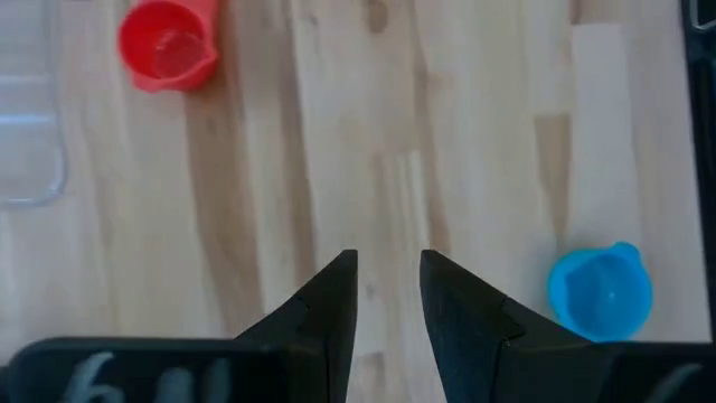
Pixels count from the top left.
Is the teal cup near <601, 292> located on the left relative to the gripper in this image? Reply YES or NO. NO
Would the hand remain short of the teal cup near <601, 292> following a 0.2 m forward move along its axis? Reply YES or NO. NO
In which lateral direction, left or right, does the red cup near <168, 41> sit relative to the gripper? The answer is left.
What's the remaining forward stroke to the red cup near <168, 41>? Roughly 18.9 cm ahead of the tips.
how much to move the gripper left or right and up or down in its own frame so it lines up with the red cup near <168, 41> The gripper should go 15.1 cm to the left and 7.7 cm up.
